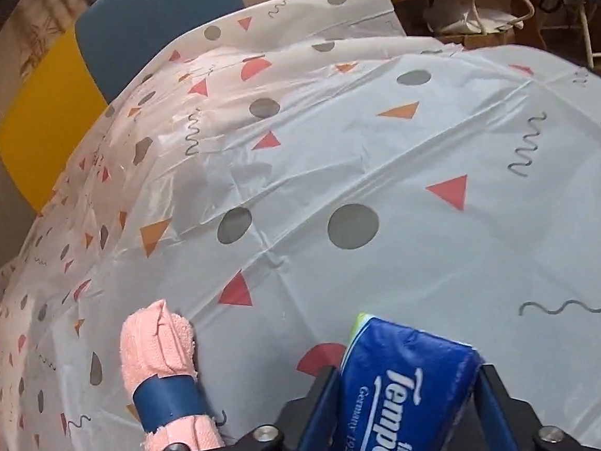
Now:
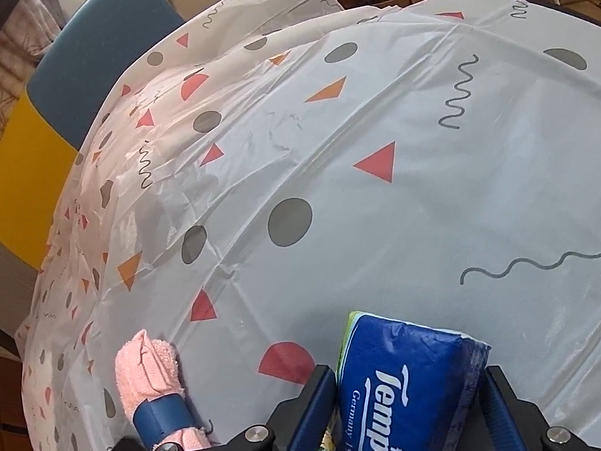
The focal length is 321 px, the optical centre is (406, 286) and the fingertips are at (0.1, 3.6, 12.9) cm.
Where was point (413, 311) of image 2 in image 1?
[474, 334]
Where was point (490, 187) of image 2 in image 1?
[551, 233]
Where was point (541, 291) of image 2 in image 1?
[588, 331]
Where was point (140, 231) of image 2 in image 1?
[175, 198]
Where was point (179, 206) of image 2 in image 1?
[225, 184]
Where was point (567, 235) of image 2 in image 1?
out of view
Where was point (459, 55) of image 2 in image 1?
[529, 108]
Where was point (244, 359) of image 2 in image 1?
[281, 353]
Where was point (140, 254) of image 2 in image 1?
[169, 222]
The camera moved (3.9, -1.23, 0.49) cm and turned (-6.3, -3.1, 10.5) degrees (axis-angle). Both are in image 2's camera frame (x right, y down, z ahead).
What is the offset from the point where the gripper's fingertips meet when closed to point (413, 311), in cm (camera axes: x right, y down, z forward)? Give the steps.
In image 1: (474, 334)
Lens distortion: small
Corrected for the turn = (474, 334) rotated by (6.3, 3.1, -10.5) degrees = (496, 284)
Parallax in x = 496 - 413 = 83 px
Pixels from centre = 496 - 406 = 90 px
Depth = (focal length × move right - pixels from centre × move ahead) / parallax = (321 × 3.9 - 90 × 0.49) / 83 = (1251.9 - 44.1) / 83 = 1207.8 / 83 = 14.6 cm
Right of the camera = (x - centre x) × depth / focal length = (413 - 406) × 14.6 / 321 = 0.3 cm
Down from the camera = (y - centre y) × depth / focal length = (311 - 286) × 14.6 / 321 = 1.1 cm
Offset = (right, down, depth) - fingertips = (0.3, 1.1, 14.6) - (0.1, 3.6, 12.9) = (0.2, -2.5, 1.7) cm
Between the fingers? no
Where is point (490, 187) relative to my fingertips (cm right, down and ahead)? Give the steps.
In image 1: (551, 233)
Lens distortion: too large to triangulate
Estimated depth ≈ 14.8 cm
Right of the camera ≈ 4.1 cm
Down from the camera ≈ -4.8 cm
Offset = (right, down, depth) - fingertips = (4.1, -4.8, 14.8) - (0.1, 3.6, 12.9) = (4.0, -8.4, 1.9) cm
Between the fingers? no
